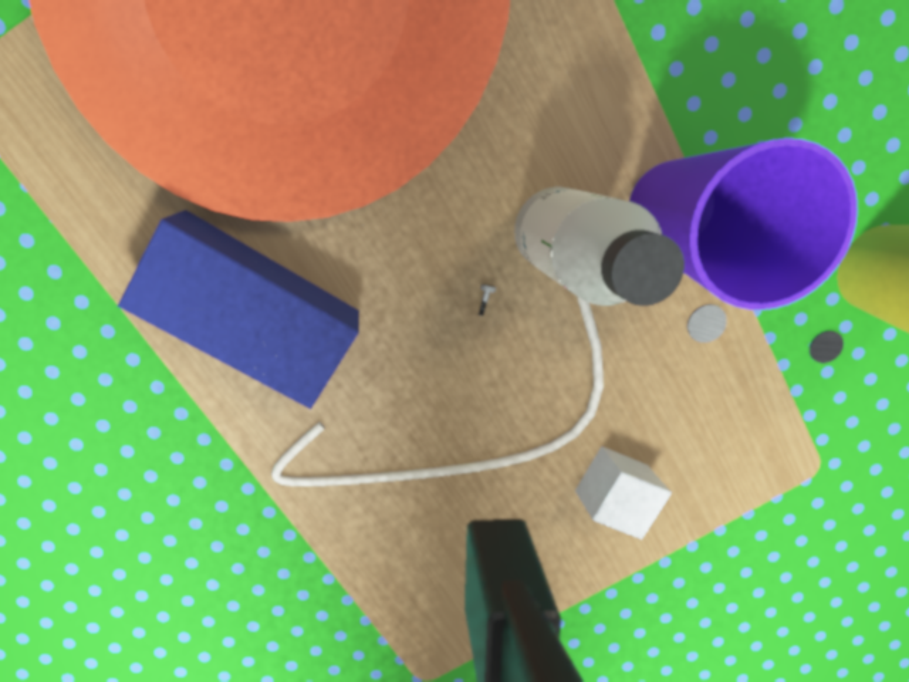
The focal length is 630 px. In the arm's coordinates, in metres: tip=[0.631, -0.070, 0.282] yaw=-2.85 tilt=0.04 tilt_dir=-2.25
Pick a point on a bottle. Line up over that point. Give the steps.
Bottle: pixel (598, 247)
Going straight down, the gripper lands at: (328, 244)
Offset right in the image ≈ 0.122 m
Offset up in the image ≈ 0.013 m
Image right, in the arm's axes = (cos(yaw), sin(yaw)) = (cos(-2.85), sin(-2.85)) = (-0.958, -0.287)
Image up, in the arm's axes = (-sin(yaw), cos(yaw)) = (0.287, -0.958)
Move = offset right * image right + offset up * image up = 0.122 * (-0.958, -0.287) + 0.013 * (0.287, -0.958) = (-0.113, -0.047) m
Goal = tip + move = (0.631, -0.070) + (-0.113, -0.047) = (0.518, -0.117) m
Distance to move = sqrt((-0.113)^2 + (-0.047)^2) = 0.122 m
Lined up before the move (within 0.02 m)? 0.122 >= 0.02, so no
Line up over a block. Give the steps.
Block: pixel (240, 307)
Going straight down, the gripper lands at: (328, 244)
Offset right in the image ≈ -0.045 m
Offset up in the image ≈ -0.025 m
Image right, in the arm's axes = (cos(yaw), sin(yaw)) = (cos(-2.85), sin(-2.85)) = (-0.958, -0.287)
Image up, in the arm's axes = (-sin(yaw), cos(yaw)) = (0.287, -0.958)
Move = offset right * image right + offset up * image up = -0.045 * (-0.958, -0.287) + (-0.025) * (0.287, -0.958) = (0.036, 0.037) m
Goal = tip + move = (0.631, -0.070) + (0.036, 0.037) = (0.667, -0.033) m
Distance to move = sqrt(0.036^2 + 0.037^2) = 0.052 m
Lined up before the move (within 0.02 m)? 0.052 >= 0.02, so no
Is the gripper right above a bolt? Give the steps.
Bolt: pixel (485, 299)
Going straight down, the gripper lands at: (328, 244)
Offset right in the image ≈ 0.094 m
Offset up in the image ≈ -0.034 m
Image right, in the arm's axes = (cos(yaw), sin(yaw)) = (cos(-2.85), sin(-2.85)) = (-0.958, -0.287)
Image up, in the arm's axes = (-sin(yaw), cos(yaw)) = (0.287, -0.958)
Move = offset right * image right + offset up * image up = 0.094 * (-0.958, -0.287) + (-0.034) * (0.287, -0.958) = (-0.100, 0.006) m
Goal = tip + move = (0.631, -0.070) + (-0.100, 0.006) = (0.531, -0.064) m
Distance to move = sqrt((-0.100)^2 + 0.006^2) = 0.100 m
Lined up (within 0.02 m)? 0.100 >= 0.02, so no
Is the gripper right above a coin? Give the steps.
Coin: pixel (706, 323)
Going straight down, the gripper lands at: (328, 244)
Offset right in the image ≈ 0.239 m
Offset up in the image ≈ -0.054 m
Image right, in the arm's axes = (cos(yaw), sin(yaw)) = (cos(-2.85), sin(-2.85)) = (-0.958, -0.287)
Image up, in the arm's axes = (-sin(yaw), cos(yaw)) = (0.287, -0.958)
Move = offset right * image right + offset up * image up = 0.239 * (-0.958, -0.287) + (-0.054) * (0.287, -0.958) = (-0.244, -0.017) m
Goal = tip + move = (0.631, -0.070) + (-0.244, -0.017) = (0.387, -0.087) m
Distance to move = sqrt((-0.244)^2 + (-0.017)^2) = 0.245 m
Lined up (within 0.02 m)? 0.245 >= 0.02, so no
